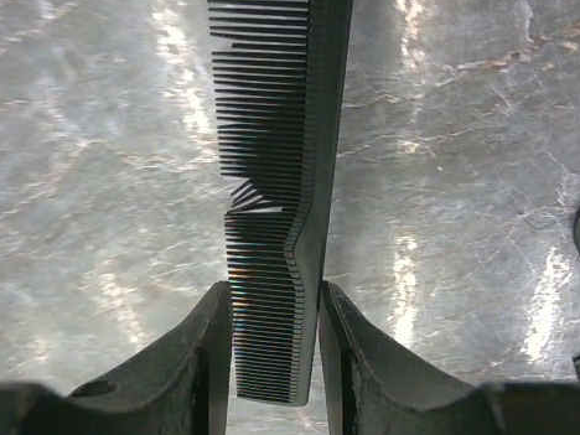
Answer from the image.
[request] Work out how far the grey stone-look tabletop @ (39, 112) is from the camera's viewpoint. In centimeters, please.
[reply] 16.3
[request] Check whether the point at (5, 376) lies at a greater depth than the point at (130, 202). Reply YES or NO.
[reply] YES.
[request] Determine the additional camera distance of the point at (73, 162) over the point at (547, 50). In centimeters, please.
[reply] 3.8
